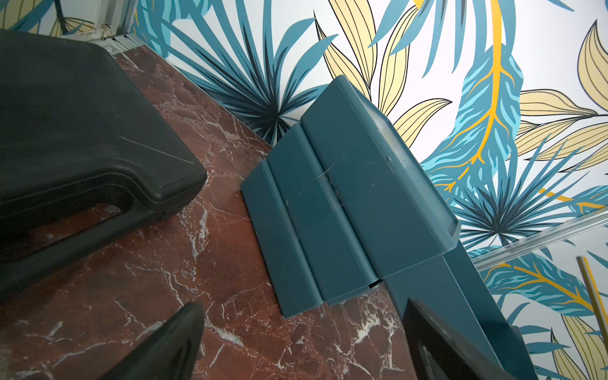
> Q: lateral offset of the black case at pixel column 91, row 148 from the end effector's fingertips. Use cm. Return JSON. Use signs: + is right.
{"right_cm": -17.4}
